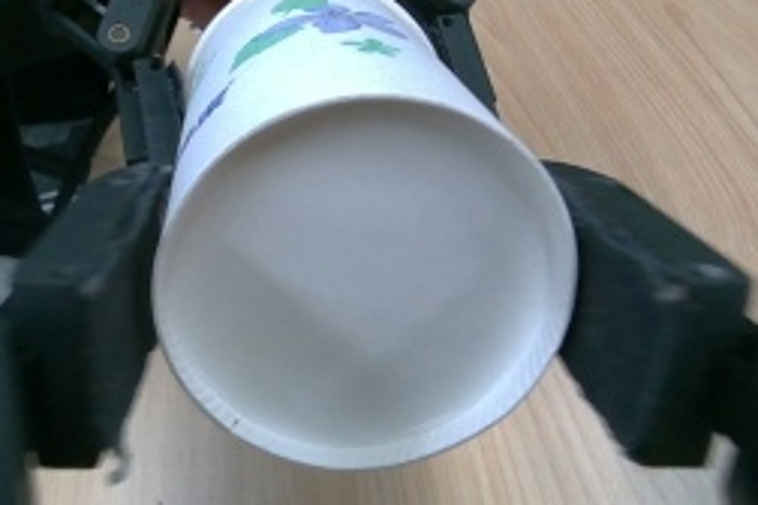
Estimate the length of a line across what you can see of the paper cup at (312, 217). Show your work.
Real size: about 4.9 cm
Opposite edges: (171, 193), (571, 263)
Size in pixels = sqrt((571 - 171)^2 + (263 - 193)^2) = 406 px
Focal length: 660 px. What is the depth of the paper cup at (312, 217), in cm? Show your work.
Distance = focal length * real size / size in pixels = 660 * 4.9 / 406 = 8.0 cm
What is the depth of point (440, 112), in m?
0.07
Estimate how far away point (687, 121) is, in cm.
29.6
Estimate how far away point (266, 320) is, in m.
0.08
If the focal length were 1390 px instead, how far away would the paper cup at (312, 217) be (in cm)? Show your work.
Distance = focal length * real size / size in pixels = 1390 * 4.9 / 406 = 16.8 cm
